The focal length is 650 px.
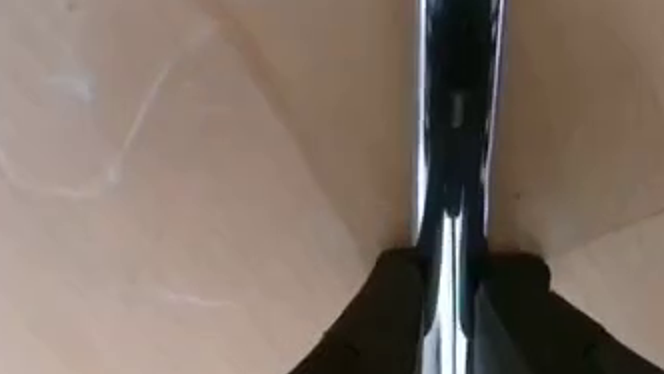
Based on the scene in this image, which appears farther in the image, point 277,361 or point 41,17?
point 277,361

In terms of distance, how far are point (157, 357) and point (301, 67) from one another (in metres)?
0.054

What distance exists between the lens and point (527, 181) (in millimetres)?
83

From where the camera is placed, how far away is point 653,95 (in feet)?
0.248

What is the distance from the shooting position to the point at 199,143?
8.4cm

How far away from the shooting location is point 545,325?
74 millimetres

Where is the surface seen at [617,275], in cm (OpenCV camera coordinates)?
(4.1, 1.3, 8.9)

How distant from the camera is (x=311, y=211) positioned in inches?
3.46

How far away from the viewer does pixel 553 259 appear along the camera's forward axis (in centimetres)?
8.9

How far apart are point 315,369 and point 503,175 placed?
35 mm

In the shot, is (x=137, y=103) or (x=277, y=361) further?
(x=277, y=361)

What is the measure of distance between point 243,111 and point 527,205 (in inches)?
1.53

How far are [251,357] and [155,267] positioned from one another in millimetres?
21

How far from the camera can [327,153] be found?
8.3 cm

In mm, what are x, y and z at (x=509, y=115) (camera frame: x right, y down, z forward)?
(22, -9, 78)

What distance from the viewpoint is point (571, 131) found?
0.258ft

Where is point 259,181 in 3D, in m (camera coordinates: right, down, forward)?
(-0.009, -0.001, 0.086)

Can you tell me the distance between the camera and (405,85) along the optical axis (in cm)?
7.5

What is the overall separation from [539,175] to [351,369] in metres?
0.036

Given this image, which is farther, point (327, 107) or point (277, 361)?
point (277, 361)

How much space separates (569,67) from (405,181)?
2.5 centimetres
